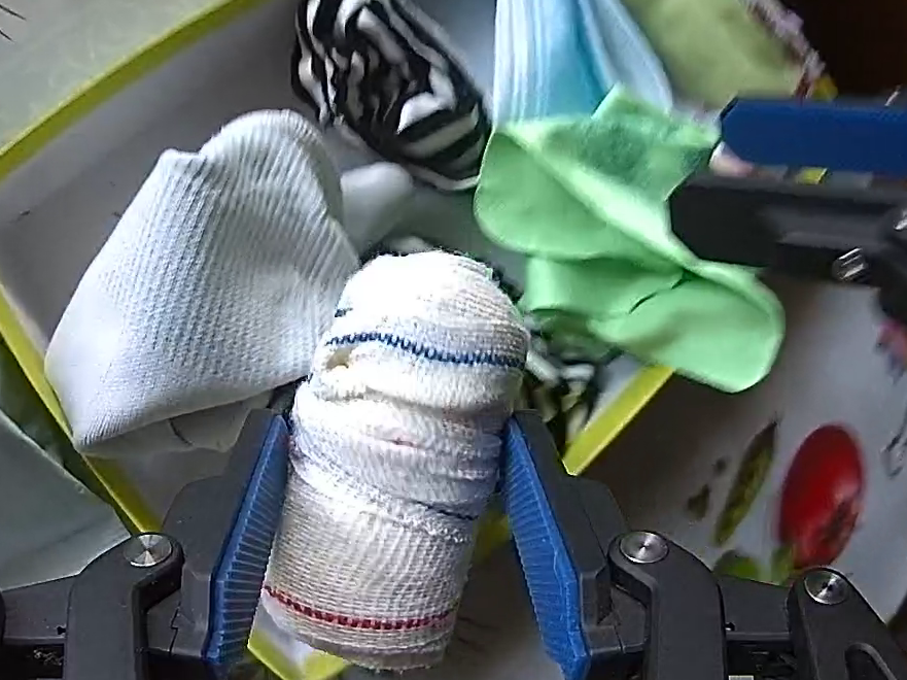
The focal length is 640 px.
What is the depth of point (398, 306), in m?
0.110
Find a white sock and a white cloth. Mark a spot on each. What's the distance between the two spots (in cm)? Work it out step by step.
White sock: pixel (406, 396), depth ~ 10.5 cm
White cloth: pixel (206, 303), depth ~ 12.3 cm
Offset across the image ~ 4.2 cm
Depth offset = 12.3 - 10.5 = 1.8 cm
Total distance = sqrt(offset across the image**2 + depth offset**2) = sqrt(4.2**2 + 1.8**2) = 4.6 cm
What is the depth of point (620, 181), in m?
0.167
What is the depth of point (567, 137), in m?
0.161
